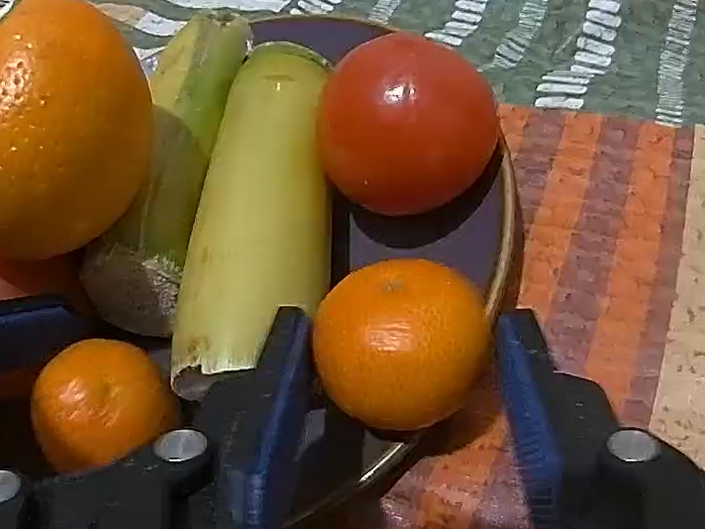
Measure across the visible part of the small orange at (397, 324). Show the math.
Real span ≈ 3.4 cm
Endpoints: (387, 260), (415, 429)
Span in the image = sqrt((415 - 387)^2 + (429 - 260)^2) = 171 px
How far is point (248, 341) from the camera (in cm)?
12.3
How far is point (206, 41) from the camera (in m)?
0.199
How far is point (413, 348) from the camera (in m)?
0.111
